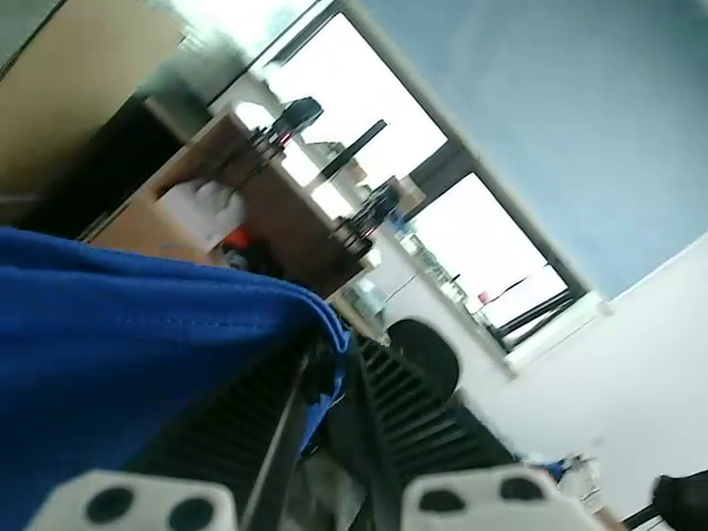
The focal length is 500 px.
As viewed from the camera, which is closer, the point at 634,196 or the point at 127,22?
the point at 127,22

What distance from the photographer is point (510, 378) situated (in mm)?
2720

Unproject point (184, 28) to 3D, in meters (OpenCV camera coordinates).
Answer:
(-0.556, -0.732, 1.542)

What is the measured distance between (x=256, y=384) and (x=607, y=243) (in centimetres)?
264.6

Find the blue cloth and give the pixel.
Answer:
[111,354]

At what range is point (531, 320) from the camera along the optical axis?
266.7 centimetres

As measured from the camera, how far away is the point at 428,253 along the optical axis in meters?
2.667

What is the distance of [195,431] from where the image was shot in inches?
3.54

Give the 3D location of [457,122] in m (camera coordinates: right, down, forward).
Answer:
(0.442, -0.685, 2.381)

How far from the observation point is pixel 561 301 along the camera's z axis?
103.21 inches

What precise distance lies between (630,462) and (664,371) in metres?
0.559

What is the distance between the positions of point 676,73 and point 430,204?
4.053 feet

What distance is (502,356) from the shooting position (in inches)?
106.74

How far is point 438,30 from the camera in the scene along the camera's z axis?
2292mm

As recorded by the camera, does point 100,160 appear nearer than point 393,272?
Yes

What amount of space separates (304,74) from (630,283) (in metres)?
1.905

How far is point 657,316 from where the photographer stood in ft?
8.438

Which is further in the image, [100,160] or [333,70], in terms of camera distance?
[333,70]
